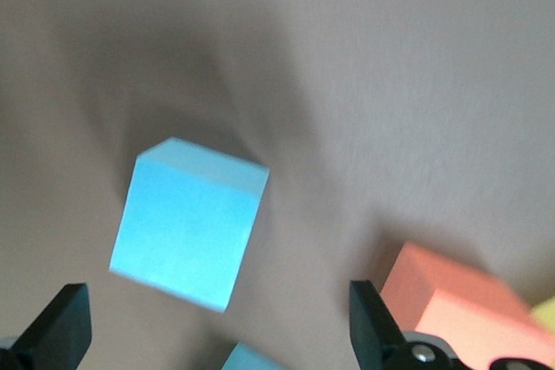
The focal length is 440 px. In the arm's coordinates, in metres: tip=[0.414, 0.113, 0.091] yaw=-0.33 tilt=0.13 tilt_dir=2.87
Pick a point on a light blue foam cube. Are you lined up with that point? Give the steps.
Light blue foam cube: pixel (192, 202)
Going straight down, the gripper lands at: (236, 245)
Offset right in the picture ≈ -0.021 m
Offset up in the picture ≈ 0.020 m
Picture right, in the arm's axes = (cos(yaw), sin(yaw)) = (cos(-0.33), sin(-0.33)) = (0.946, -0.324)
Picture up, in the arm's axes = (-sin(yaw), cos(yaw)) = (0.324, 0.946)
Move = offset right × picture right + offset up × picture up = -0.021 × (0.946, -0.324) + 0.020 × (0.324, 0.946) = (-0.013, 0.026) m
Goal = tip + move = (0.414, 0.113) + (-0.013, 0.026) = (0.401, 0.139) m
Distance to move = √((-0.013)² + 0.026²) = 0.029 m
Lined up (within 0.02 m)? 0.029 ≥ 0.02, so no
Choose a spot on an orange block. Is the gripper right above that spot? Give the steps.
Orange block: pixel (434, 296)
Going straight down, the gripper lands at: (236, 245)
Offset right in the picture ≈ 0.090 m
Offset up in the picture ≈ -0.022 m
Picture right, in the arm's axes = (cos(yaw), sin(yaw)) = (cos(-0.33), sin(-0.33)) = (0.946, -0.324)
Picture up, in the arm's axes = (-sin(yaw), cos(yaw)) = (0.324, 0.946)
Move = offset right × picture right + offset up × picture up = 0.090 × (0.946, -0.324) + (-0.022) × (0.324, 0.946) = (0.078, -0.050) m
Goal = tip + move = (0.414, 0.113) + (0.078, -0.050) = (0.492, 0.063) m
Distance to move = √(0.078² + (-0.050)²) = 0.093 m
Lined up (within 0.02 m)? 0.093 ≥ 0.02, so no
